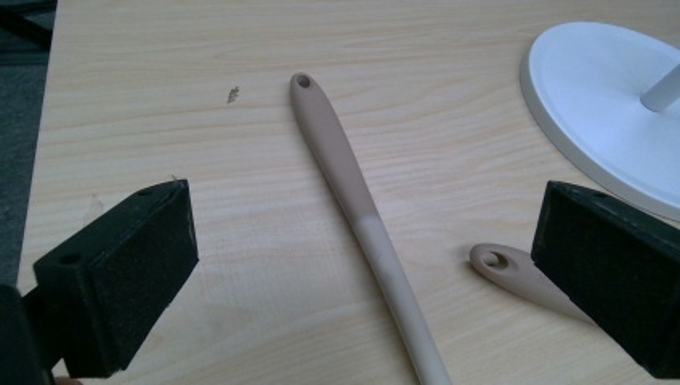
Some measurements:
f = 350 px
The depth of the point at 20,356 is 5 centimetres.
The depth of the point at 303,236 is 19 centimetres.
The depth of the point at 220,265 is 18 centimetres.
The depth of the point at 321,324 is 17 centimetres.
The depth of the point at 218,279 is 17 centimetres.
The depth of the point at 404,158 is 23 centimetres.
